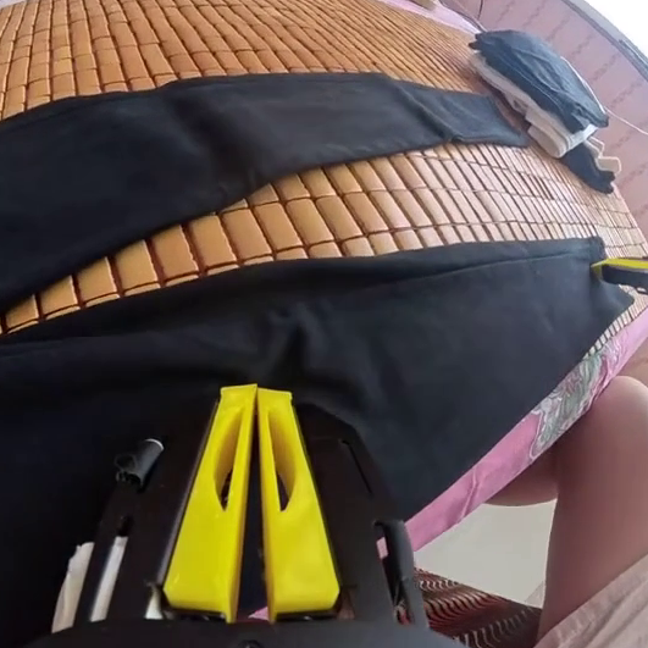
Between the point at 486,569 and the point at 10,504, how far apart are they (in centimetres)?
112.1

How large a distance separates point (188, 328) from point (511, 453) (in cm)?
27.0

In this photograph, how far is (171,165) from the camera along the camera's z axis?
0.686 feet

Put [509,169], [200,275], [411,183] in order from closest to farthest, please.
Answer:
[200,275] → [411,183] → [509,169]

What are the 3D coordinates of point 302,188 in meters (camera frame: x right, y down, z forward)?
(-0.014, -0.101, 0.250)

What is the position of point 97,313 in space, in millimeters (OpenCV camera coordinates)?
(-115, -10, 151)

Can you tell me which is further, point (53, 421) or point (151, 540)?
point (53, 421)

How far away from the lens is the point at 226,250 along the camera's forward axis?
0.675 ft

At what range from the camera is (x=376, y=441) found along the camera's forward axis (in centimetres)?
17.7

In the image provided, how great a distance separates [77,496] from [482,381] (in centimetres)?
25.1

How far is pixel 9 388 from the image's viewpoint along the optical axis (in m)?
0.11

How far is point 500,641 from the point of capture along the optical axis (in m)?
0.24

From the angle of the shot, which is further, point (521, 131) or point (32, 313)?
point (521, 131)

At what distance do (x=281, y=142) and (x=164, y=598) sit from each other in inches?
11.18

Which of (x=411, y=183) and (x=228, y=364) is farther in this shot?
(x=411, y=183)

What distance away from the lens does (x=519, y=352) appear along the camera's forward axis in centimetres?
25.7

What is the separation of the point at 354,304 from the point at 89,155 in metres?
0.20

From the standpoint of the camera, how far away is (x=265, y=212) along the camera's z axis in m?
0.23

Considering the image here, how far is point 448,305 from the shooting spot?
0.24m

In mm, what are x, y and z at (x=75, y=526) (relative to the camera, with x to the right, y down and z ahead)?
(-109, 87, 107)

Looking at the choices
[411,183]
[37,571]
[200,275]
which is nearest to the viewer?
[37,571]

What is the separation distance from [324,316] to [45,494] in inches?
6.69

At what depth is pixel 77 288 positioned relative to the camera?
0.524 feet
